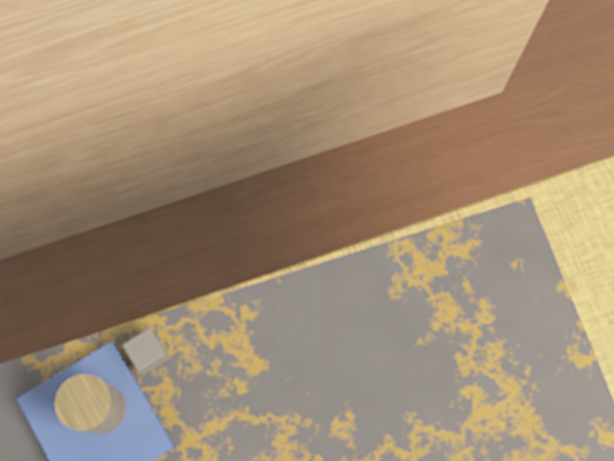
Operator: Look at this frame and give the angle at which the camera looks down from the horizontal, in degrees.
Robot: 74
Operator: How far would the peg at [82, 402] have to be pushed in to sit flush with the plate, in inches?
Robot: 2
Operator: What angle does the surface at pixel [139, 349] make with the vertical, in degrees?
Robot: 90
